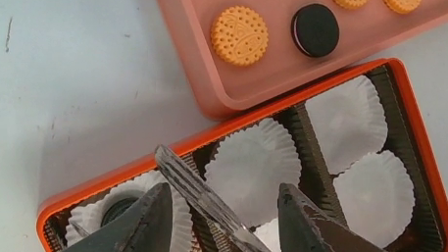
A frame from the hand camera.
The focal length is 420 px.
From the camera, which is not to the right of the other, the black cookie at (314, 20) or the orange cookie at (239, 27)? The orange cookie.
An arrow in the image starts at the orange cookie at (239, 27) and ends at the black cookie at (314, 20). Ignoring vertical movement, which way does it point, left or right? Right.
